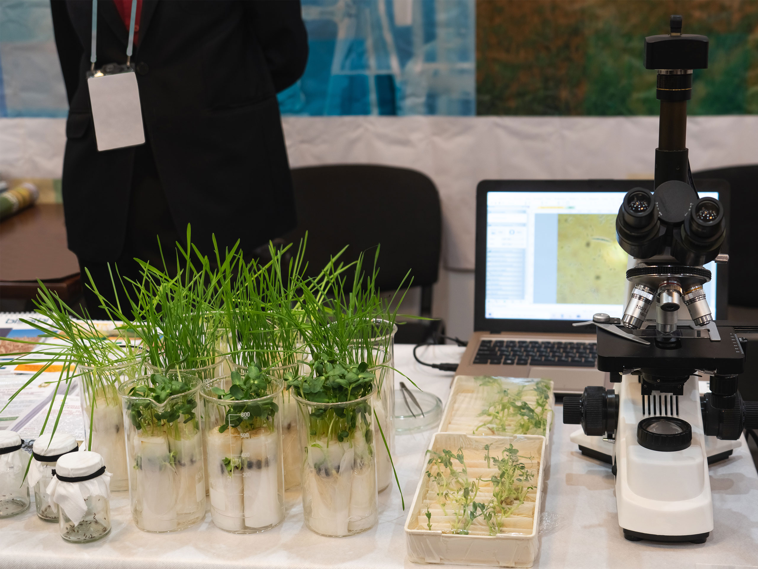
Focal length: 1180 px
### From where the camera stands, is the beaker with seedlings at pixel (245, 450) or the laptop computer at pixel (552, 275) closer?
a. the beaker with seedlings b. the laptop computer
a

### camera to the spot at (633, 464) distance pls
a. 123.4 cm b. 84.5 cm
a

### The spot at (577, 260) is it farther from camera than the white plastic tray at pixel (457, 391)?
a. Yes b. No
a

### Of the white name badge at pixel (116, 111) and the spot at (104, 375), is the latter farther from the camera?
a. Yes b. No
b

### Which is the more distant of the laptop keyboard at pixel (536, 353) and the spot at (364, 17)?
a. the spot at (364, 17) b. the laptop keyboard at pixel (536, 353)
a

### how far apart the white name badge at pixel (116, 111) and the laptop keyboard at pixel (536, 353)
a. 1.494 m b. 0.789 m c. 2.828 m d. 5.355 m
b

